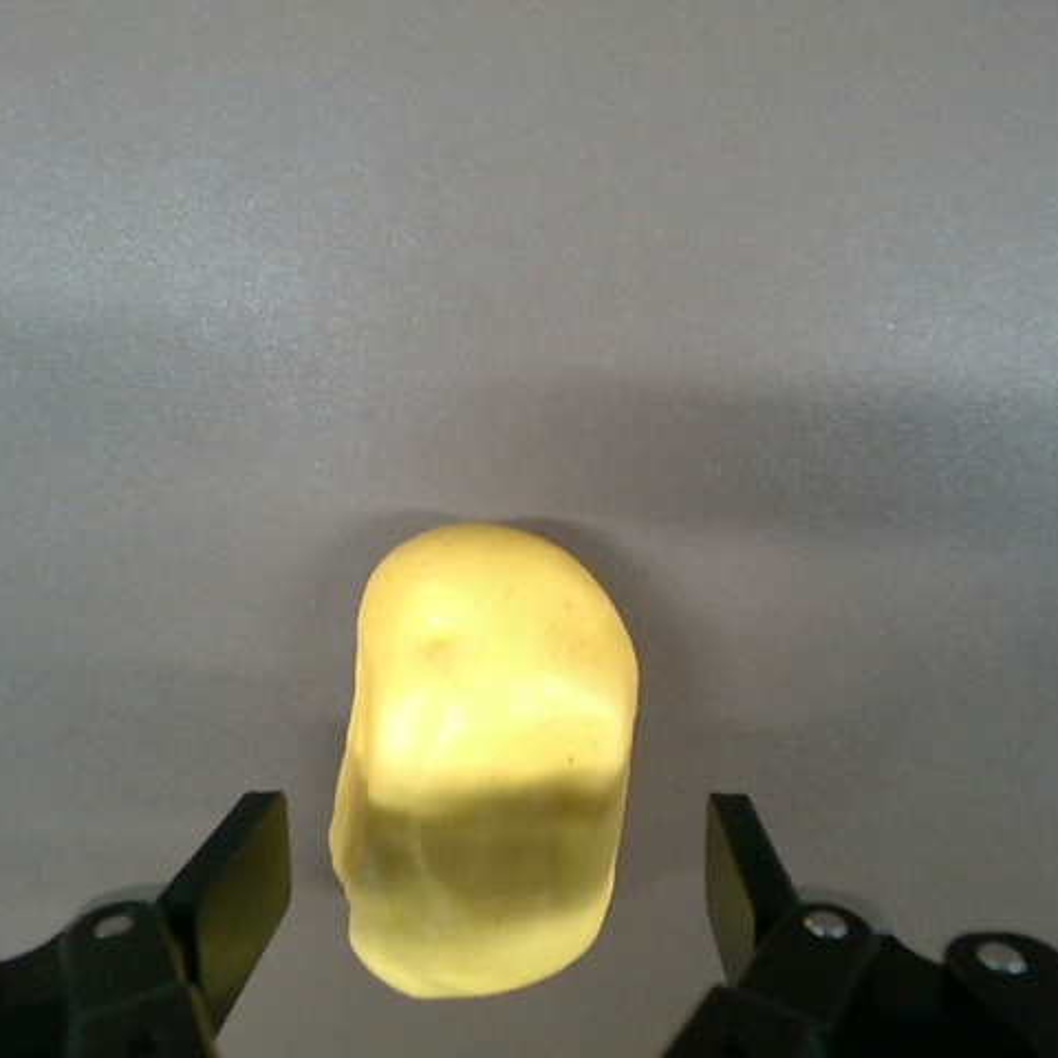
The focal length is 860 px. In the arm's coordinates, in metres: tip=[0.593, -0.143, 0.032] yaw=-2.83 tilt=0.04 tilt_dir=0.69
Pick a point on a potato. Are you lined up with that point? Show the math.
Potato: pixel (483, 759)
Going straight down, the gripper lands at: (497, 861)
Offset right in the image ≈ 0.000 m
Offset up in the image ≈ 0.026 m
Image right, in the arm's axes = (cos(yaw), sin(yaw)) = (cos(-2.83), sin(-2.83)) = (-0.952, -0.307)
Image up, in the arm's axes = (-sin(yaw), cos(yaw)) = (0.307, -0.952)
Move = offset right × image right + offset up × image up = 0.000 × (-0.952, -0.307) + 0.026 × (0.307, -0.952) = (0.008, -0.025) m
Goal = tip + move = (0.593, -0.143) + (0.008, -0.025) = (0.601, -0.168) m
Distance to move = √(0.008² + (-0.025)²) = 0.026 m
Lined up (within 0.02 m)? 0.026 ≥ 0.02, so no
